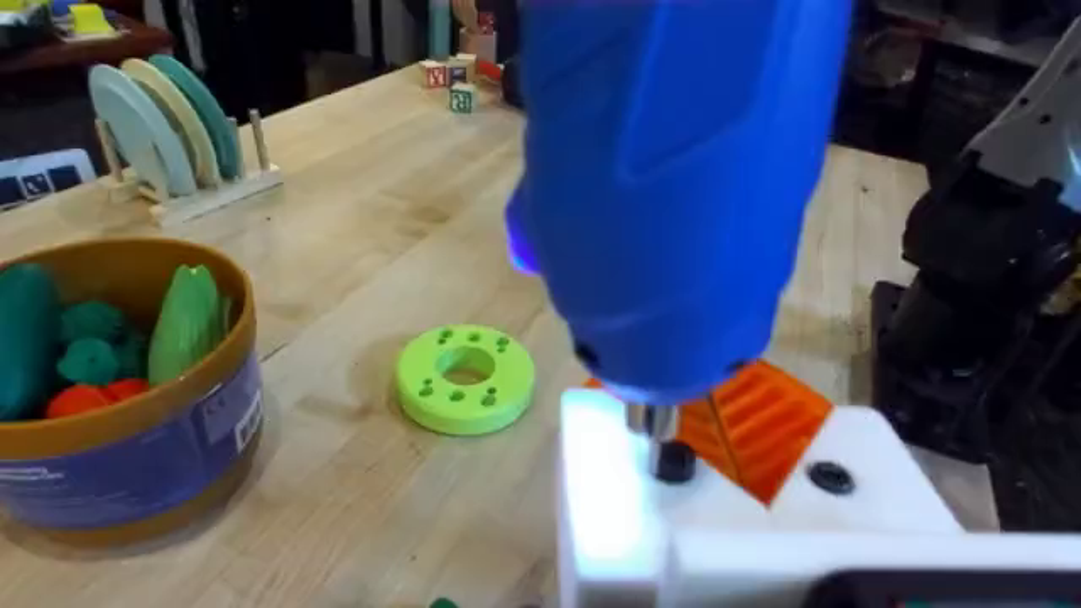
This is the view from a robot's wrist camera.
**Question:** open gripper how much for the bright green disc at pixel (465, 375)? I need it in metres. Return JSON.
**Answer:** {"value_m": 0.08}

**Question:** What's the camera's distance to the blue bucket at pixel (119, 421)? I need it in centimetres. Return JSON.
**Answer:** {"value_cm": 24}

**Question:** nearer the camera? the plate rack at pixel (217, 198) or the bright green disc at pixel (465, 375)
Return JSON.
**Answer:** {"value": "bright green disc"}

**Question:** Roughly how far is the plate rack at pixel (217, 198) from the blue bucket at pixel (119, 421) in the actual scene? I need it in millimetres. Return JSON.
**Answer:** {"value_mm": 367}

